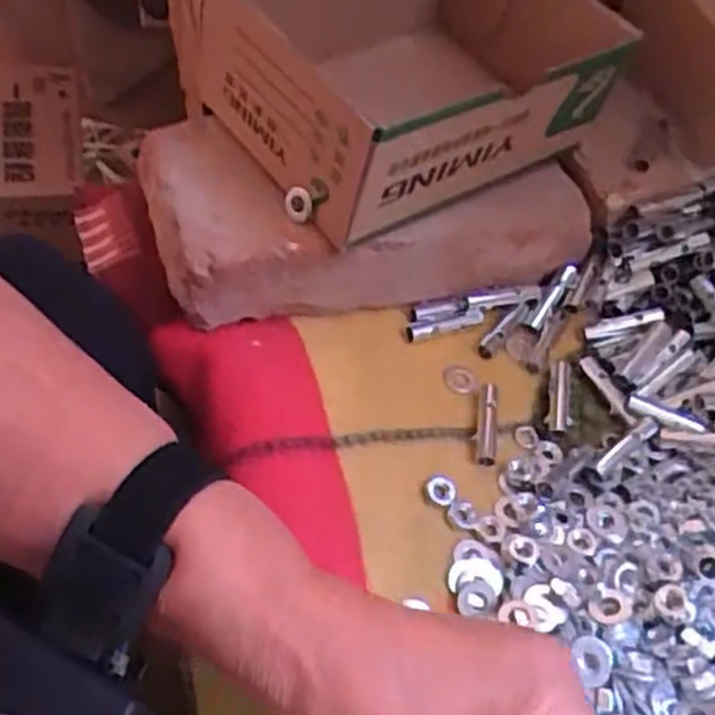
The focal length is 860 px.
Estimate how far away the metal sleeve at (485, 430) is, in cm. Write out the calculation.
Endpoints: (486, 383), (485, 465)
Real span: about 4.0 cm
Span in the image = sqrt((486 - 485)^2 + (465 - 383)^2) = 82 px
Depth = focal length * real span / span in the image = 860 * 4.0 / 82 = 42.0 cm
